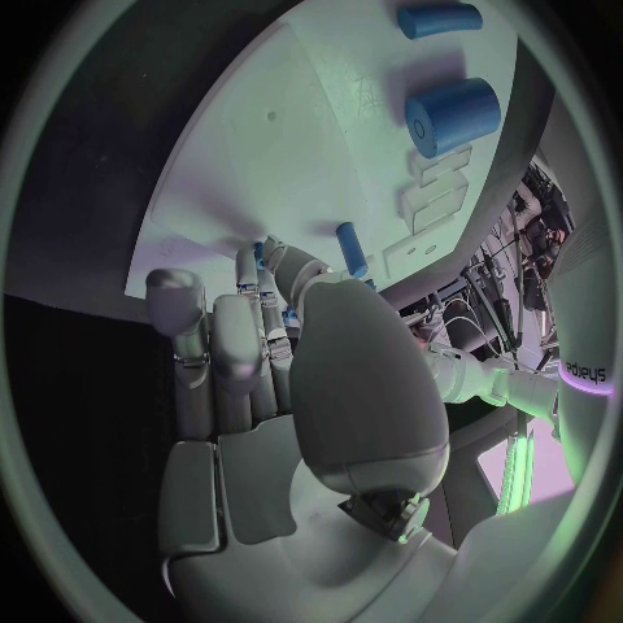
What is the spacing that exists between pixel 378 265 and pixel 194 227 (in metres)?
0.233

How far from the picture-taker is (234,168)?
75mm

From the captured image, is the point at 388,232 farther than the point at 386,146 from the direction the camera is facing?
Yes

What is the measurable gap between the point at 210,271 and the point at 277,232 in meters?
0.079

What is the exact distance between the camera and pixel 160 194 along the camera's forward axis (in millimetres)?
67

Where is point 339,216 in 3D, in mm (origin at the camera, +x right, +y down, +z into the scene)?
(26, -61, 130)

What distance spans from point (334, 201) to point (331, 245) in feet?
0.151

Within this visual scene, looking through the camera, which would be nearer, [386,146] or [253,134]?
[253,134]

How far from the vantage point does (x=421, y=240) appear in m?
0.205

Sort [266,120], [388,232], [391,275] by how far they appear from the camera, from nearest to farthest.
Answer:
1. [266,120]
2. [388,232]
3. [391,275]

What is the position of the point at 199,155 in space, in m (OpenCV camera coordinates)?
(-0.051, -0.060, 0.061)

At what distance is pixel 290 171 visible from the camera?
0.289 ft

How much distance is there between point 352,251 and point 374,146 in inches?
2.58

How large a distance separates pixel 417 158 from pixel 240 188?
135 mm

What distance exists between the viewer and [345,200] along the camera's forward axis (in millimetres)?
119

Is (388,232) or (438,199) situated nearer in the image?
(438,199)

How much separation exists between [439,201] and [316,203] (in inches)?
4.99

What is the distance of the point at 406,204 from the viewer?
0.455 feet

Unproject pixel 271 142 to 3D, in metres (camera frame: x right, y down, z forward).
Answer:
(-0.017, -0.067, 0.071)

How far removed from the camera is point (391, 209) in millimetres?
154

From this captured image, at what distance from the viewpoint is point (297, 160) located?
8.4cm

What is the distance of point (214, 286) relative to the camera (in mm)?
175

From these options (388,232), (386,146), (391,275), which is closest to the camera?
(386,146)
